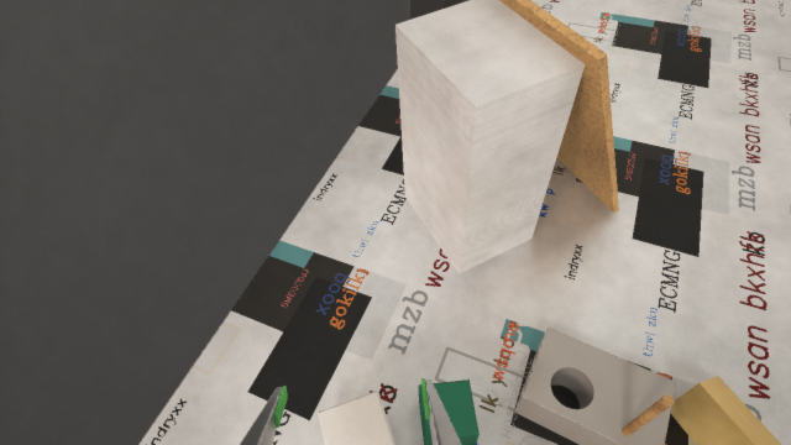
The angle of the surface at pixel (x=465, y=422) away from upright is 90 degrees.
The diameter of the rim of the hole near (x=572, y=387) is 24 millimeters.
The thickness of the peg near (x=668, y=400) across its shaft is 5 millimeters.
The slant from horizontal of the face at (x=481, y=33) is 0 degrees.
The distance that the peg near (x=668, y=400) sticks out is 56 millimeters.
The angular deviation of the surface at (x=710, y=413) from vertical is 0 degrees.
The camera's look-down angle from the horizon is 53 degrees.
